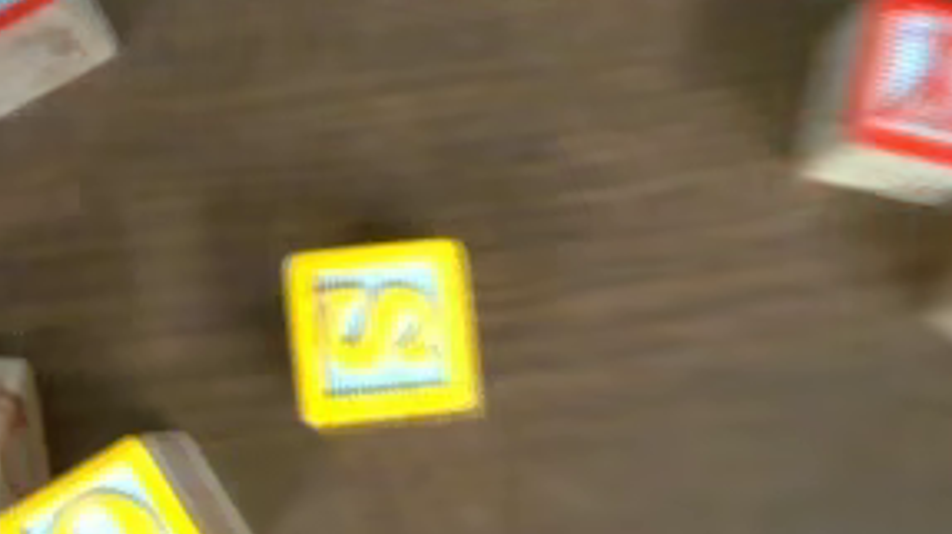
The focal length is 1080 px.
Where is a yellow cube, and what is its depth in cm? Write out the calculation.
Position in the image: (376, 300)
Edge pixels: (294, 343), (472, 323)
Size in the image = √((472 − 294)² + (343 − 323)²) = 179 px
Real size ≈ 3.2 cm
Depth = focal length × real size / size in the image = 1080 × 3.2 / 179 = 19.3 cm
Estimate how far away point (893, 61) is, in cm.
19.8
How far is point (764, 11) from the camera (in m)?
0.229
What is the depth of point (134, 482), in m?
0.191
